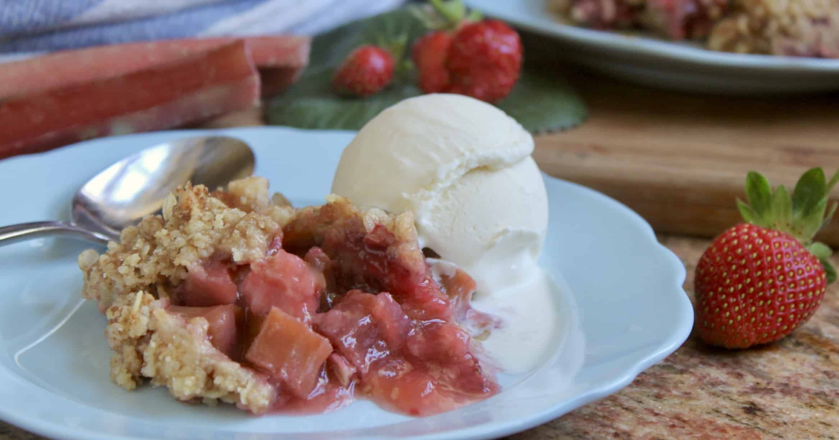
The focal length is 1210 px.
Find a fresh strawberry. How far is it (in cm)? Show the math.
Pixel: (484, 60)
Edge pixels: (470, 95), (501, 22)
Size in the image = sqrt((501 - 470)**2 + (95 - 22)**2) = 79 px
Physical size ~ 3.0 cm
Depth = focal length * physical size / size in the image = 1210 * 3.0 / 79 = 45.9 cm
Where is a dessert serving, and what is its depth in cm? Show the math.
Pixel: (344, 276)
Edge pixels: (106, 333), (545, 225)
Size in the image = sqrt((545 - 106)**2 + (333 - 225)**2) = 452 px
Physical size ~ 11.1 cm
Depth = focal length * physical size / size in the image = 1210 * 11.1 / 452 = 29.7 cm
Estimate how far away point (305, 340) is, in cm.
27.5
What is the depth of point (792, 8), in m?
0.454
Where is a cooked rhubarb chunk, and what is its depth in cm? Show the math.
Pixel: (365, 327)
Edge pixels: (316, 328), (410, 327)
Size in the image = sqrt((410 - 316)**2 + (328 - 327)**2) = 94 px
Physical size ~ 2.2 cm
Depth = focal length * physical size / size in the image = 1210 * 2.2 / 94 = 28.3 cm
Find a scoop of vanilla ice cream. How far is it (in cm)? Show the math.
Pixel: (453, 179)
Edge pixels: (363, 127), (543, 234)
Size in the image = sqrt((543 - 363)**2 + (234 - 127)**2) = 209 px
Physical size ~ 5.7 cm
Depth = focal length * physical size / size in the image = 1210 * 5.7 / 209 = 33.0 cm
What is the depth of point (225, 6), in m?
0.487
